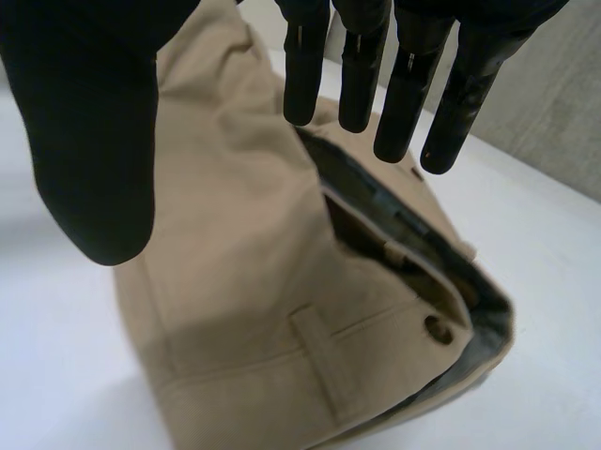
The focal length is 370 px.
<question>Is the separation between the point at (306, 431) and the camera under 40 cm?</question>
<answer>Yes</answer>
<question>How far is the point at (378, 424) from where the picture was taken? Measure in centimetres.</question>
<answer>About 17.5 cm</answer>
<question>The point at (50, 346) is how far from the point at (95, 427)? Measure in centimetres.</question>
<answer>About 4.7 cm</answer>
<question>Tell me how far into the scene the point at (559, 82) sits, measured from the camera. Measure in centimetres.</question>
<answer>About 65.3 cm</answer>
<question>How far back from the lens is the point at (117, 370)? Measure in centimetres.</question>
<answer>About 16.8 cm</answer>
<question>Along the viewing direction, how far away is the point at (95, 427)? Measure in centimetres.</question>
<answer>About 14.9 cm</answer>
